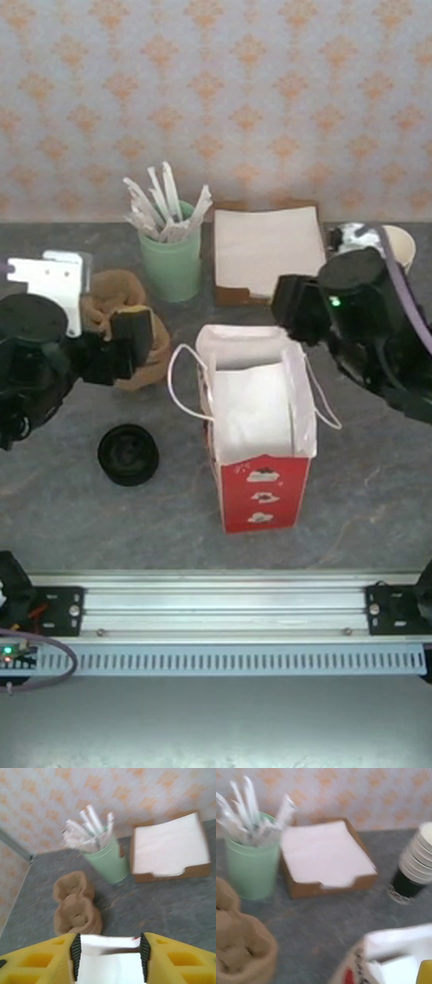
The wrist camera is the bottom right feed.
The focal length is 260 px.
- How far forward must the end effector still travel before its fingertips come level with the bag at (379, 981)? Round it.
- 10 centimetres
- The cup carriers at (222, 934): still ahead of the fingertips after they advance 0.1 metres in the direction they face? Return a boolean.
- true
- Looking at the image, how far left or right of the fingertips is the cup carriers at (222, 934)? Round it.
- left 13 centimetres
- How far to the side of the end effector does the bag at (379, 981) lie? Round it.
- right 7 centimetres
